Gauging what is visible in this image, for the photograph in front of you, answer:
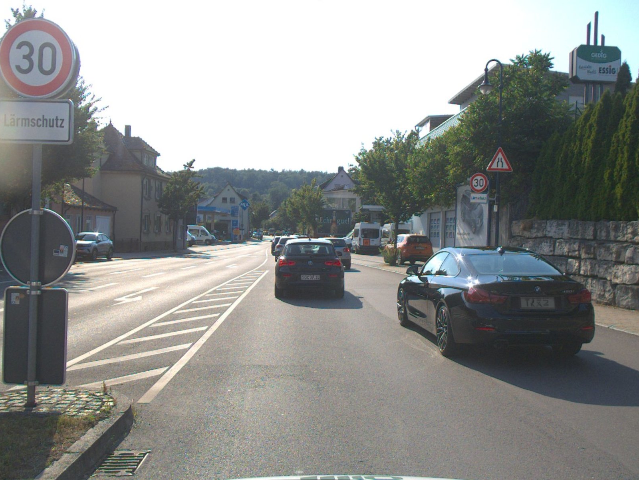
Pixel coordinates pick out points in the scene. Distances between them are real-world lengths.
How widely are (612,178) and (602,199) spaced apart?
1.88 ft

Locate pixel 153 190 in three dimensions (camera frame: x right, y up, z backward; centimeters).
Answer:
(-1491, 424, -5790)

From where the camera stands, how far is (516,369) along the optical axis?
763 centimetres

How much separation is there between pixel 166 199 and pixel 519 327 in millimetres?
51948

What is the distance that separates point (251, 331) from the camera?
34.5 ft

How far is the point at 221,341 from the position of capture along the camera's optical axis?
9.64 m

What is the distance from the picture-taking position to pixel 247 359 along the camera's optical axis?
8293 millimetres

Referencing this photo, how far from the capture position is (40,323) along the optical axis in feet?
37.4

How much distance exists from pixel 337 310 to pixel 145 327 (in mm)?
4175

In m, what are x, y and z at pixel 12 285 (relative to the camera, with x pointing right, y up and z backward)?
(-9.48, -1.32, -19.91)

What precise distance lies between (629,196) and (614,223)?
2.24ft

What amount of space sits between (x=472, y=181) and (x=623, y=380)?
1452 centimetres

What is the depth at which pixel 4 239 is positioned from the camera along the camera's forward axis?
1330 inches

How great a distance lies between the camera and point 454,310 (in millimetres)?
8221

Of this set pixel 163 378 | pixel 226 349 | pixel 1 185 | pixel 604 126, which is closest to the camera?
pixel 163 378

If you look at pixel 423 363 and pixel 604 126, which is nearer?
pixel 423 363

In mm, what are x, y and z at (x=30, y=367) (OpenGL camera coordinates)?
(-3471, -1449, -7731)

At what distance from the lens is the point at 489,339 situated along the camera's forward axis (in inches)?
294

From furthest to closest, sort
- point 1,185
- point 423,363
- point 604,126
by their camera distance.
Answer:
point 1,185 > point 604,126 > point 423,363

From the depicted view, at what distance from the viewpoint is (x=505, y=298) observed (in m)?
7.47

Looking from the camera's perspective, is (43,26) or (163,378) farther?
(163,378)

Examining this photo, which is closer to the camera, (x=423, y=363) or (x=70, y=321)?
(x=423, y=363)

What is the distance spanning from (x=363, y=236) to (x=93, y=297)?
41.3m
